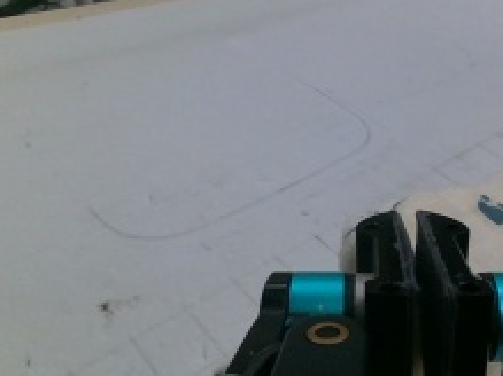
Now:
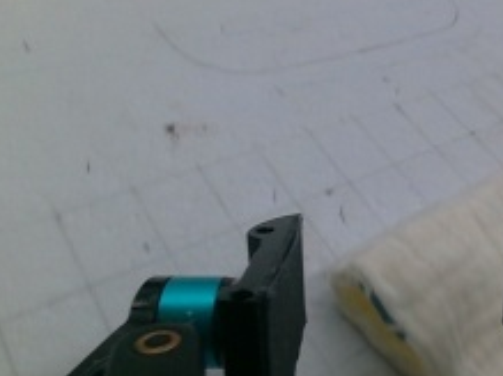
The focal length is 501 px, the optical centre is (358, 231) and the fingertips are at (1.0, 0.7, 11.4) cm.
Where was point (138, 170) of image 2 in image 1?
[75, 354]
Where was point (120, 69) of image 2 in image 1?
[57, 258]
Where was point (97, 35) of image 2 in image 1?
[36, 230]
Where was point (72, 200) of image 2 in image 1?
out of view
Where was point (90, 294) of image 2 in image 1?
out of view
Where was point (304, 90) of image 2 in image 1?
[229, 240]
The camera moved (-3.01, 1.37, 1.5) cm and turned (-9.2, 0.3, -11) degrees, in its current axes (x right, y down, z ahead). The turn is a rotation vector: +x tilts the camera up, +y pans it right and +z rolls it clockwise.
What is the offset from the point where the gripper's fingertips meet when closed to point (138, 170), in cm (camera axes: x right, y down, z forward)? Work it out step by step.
Same point in image 1: (75, 354)
Lens distortion: small
Without the rotation = (75, 354) rotated by (9.2, -0.3, 11) degrees = (66, 217)
Shift in x = 66 - 138 = -72 px
Pixels from centre = 66 - 358 = -292 px
Depth = (focal length * move right - pixels from centre * move ahead) / shift = (501 * (-3.01) - (-292) * 1.5) / (-72) = (-1508.01 - (-438)) / (-72) = -1070.01 / (-72) = 14.9 cm
Right of the camera = (x - centre x) * depth / focal length = (138 - 358) * 14.9 / 501 = -6.5 cm
Down from the camera = (y - centre y) * depth / focal length = (170 - 231) * 14.9 / 501 = -1.8 cm
From the fingertips = (right, down, depth) - fingertips = (-6.5, -1.8, 14.9) - (1.0, 0.7, 11.4) = (-7.5, -2.5, 3.5) cm
Is that point where the fingertips would close? no
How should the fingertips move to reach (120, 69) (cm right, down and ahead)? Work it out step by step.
Same point in image 1: (57, 258)
Lens distortion: small
Without the rotation = (57, 258) rotated by (9.2, -0.3, 11) degrees = (57, 118)
Shift in x = 57 - 120 = -63 px
Pixels from centre = 57 - 358 = -301 px
Depth = (focal length * move right - pixels from centre * move ahead) / shift = (501 * (-3.01) - (-301) * 1.5) / (-63) = (-1508.01 - (-451.5)) / (-63) = -1056.51 / (-63) = 16.8 cm
Right of the camera = (x - centre x) * depth / focal length = (120 - 358) * 16.8 / 501 = -8.0 cm
Down from the camera = (y - centre y) * depth / focal length = (69 - 231) * 16.8 / 501 = -5.4 cm
From the fingertips = (right, down, depth) - fingertips = (-8.0, -5.4, 16.8) - (1.0, 0.7, 11.4) = (-9.0, -6.1, 5.4) cm
Is that point where the fingertips would close? no
